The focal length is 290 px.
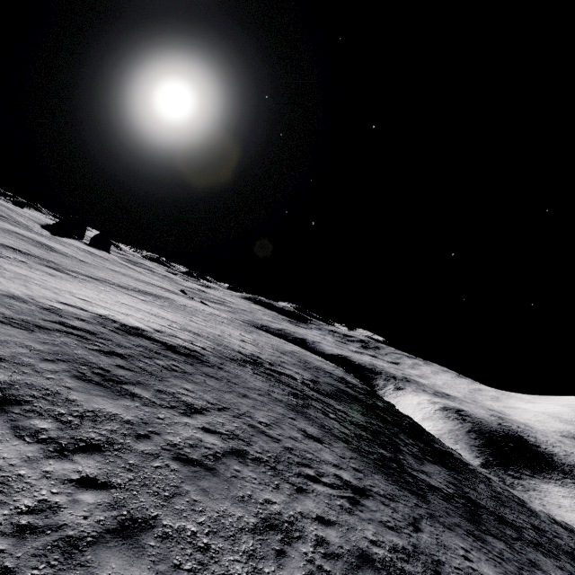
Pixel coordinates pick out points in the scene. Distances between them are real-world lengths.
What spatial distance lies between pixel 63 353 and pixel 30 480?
5.71 metres

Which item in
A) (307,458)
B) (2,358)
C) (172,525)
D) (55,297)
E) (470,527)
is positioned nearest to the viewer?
(172,525)

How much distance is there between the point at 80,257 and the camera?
4350cm

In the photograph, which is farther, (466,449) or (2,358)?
(466,449)

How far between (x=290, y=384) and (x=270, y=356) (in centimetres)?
628

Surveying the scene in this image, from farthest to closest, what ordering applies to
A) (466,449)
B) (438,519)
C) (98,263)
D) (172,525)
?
(466,449)
(98,263)
(438,519)
(172,525)

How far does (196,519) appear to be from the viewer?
5645 mm

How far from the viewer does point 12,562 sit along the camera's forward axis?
363 cm

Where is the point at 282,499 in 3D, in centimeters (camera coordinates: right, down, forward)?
(-13, 568, 771)

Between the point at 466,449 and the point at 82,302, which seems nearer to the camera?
the point at 82,302

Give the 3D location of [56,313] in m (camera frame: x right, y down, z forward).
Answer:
(-10.47, 1.16, 13.01)

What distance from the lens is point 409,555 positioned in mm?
8406

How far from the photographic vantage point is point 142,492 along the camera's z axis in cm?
561

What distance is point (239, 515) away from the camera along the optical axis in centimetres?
634

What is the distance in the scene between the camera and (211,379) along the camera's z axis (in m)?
13.7

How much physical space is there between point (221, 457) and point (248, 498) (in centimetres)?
139

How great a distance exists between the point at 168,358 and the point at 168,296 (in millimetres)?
27678

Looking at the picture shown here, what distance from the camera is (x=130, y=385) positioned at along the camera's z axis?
9.57 meters

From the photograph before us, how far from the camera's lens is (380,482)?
12586 mm

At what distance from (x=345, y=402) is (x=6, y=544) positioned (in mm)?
22062

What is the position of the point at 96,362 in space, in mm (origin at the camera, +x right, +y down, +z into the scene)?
(-6625, 2603, 9977)

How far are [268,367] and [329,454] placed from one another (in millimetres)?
10111

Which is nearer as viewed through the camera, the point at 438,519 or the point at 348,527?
the point at 348,527
